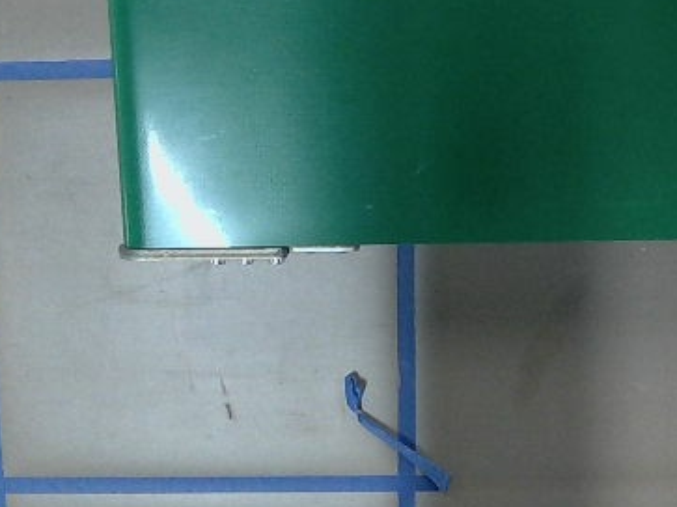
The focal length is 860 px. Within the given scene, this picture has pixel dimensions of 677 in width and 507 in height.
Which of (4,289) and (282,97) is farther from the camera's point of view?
(4,289)

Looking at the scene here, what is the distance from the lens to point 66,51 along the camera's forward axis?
464 millimetres

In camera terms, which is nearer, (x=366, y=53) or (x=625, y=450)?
(x=366, y=53)

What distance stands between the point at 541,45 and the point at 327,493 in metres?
0.281

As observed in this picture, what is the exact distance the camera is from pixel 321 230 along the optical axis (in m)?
0.404

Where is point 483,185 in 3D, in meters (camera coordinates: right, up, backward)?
(0.067, 0.032, -0.397)

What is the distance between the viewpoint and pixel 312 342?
0.490m

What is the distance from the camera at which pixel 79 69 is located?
46.5cm

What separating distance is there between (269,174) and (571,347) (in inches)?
8.03

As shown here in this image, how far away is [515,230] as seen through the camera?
40.0 centimetres

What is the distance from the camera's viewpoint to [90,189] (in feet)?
1.570

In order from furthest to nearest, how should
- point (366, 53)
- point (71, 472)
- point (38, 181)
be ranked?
point (71, 472) > point (38, 181) > point (366, 53)

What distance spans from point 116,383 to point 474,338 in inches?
8.08

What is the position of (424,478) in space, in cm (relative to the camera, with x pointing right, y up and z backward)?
(5.0, -12.9, -50.2)

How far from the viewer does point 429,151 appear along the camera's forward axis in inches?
15.56

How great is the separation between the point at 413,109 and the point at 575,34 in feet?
0.263

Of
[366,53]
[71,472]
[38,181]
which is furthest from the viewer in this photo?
[71,472]

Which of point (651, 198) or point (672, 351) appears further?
point (672, 351)

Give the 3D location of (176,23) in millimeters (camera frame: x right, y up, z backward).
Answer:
(-73, 104, -389)

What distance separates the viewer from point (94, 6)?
45.9 centimetres

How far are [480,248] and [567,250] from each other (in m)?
0.048

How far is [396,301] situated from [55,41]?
9.15 inches

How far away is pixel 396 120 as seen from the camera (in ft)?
1.291
